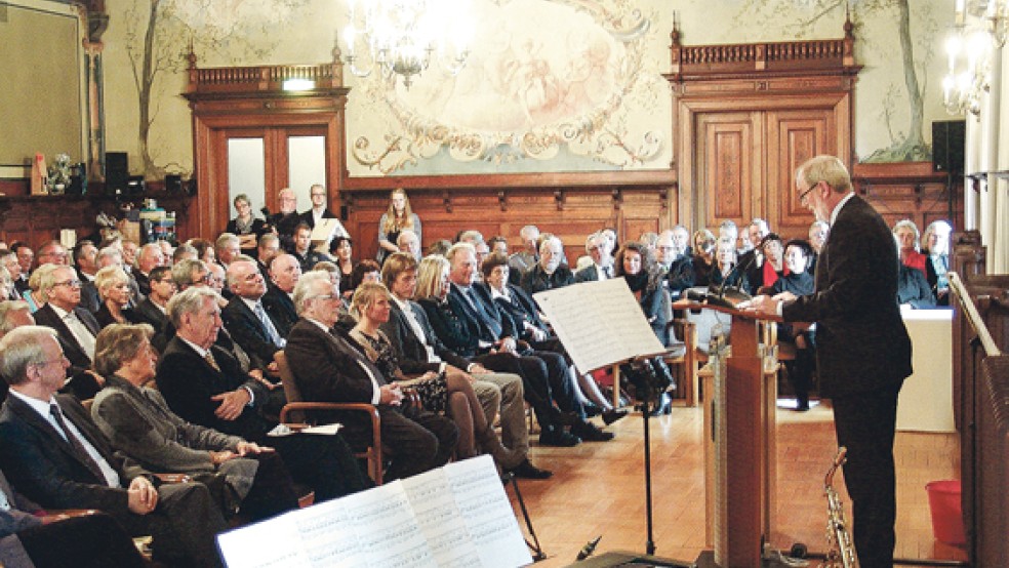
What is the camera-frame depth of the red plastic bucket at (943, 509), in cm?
516.8
